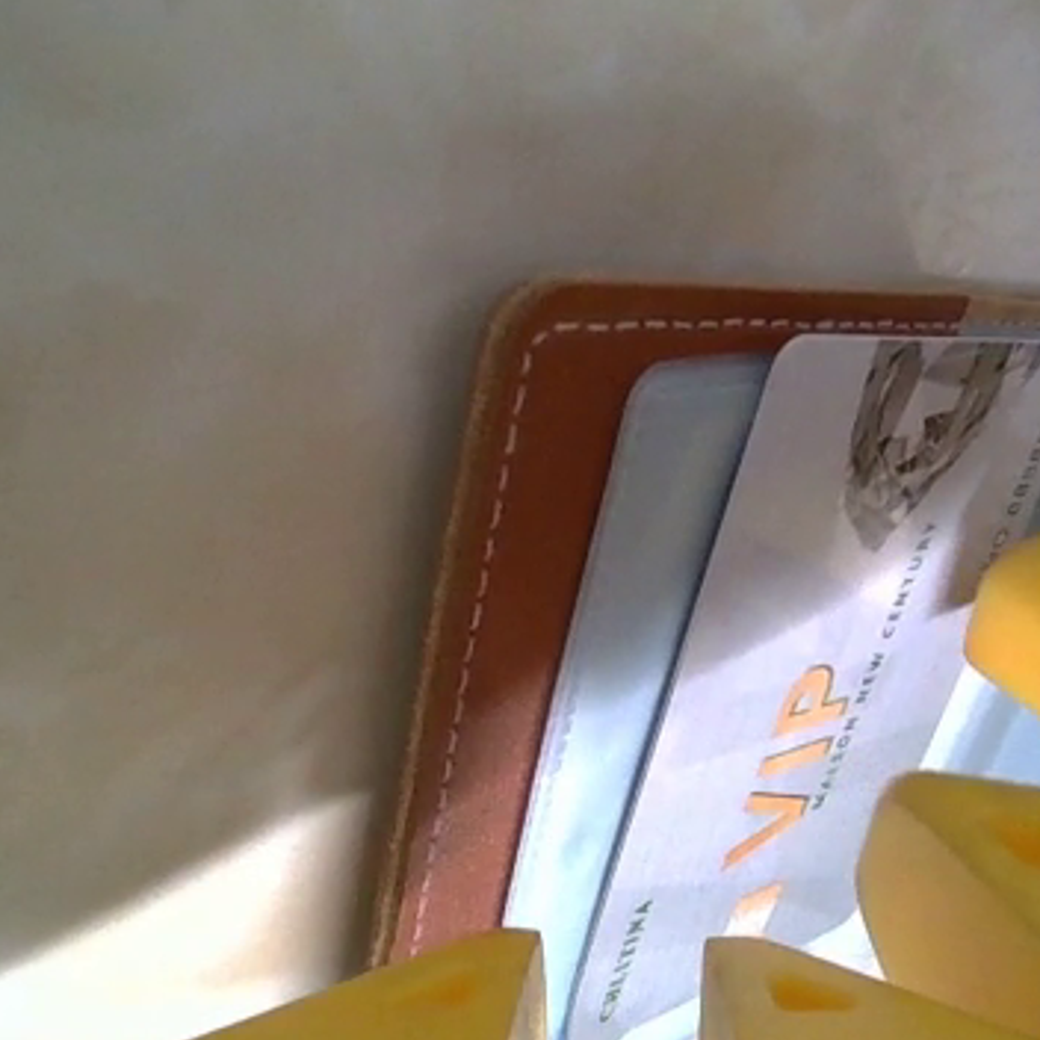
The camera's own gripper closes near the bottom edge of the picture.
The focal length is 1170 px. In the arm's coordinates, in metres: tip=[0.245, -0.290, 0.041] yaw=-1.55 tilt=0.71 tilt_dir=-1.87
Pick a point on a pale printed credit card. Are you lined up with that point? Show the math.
Pale printed credit card: at (902, 453)
Spot straight below the gripper: (490, 841)
Error right in the image ≈ 0.049 m
Error up in the image ≈ 0.022 m
Image right, in the arm's axes = (cos(yaw), sin(yaw)) = (cos(-1.55), sin(-1.55)) = (0.021, -1.000)
Image up, in the arm's axes = (-sin(yaw), cos(yaw)) = (1.000, 0.021)
Move = error right * image right + error up * image up = 0.049 * (0.021, -1.000) + 0.022 * (1.000, 0.021) = (0.023, -0.049) m
Target = tip + move = (0.245, -0.290) + (0.023, -0.049) = (0.268, -0.339) m
Distance to move = sqrt(0.023^2 + (-0.049)^2) = 0.054 m
Lined up (within 0.02 m)? 0.054 >= 0.02, so no
